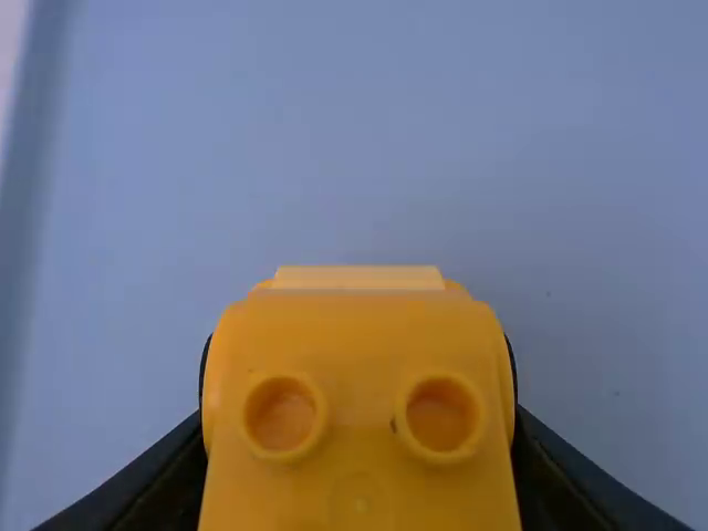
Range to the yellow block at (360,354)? about 6.9 cm
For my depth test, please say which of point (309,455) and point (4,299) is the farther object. point (4,299)
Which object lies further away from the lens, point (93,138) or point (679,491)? point (93,138)
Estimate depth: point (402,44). about 14.6 cm
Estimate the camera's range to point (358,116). about 13.9 cm
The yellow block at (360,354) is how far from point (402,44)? about 11.9 cm
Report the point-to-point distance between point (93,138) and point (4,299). about 5.7 cm
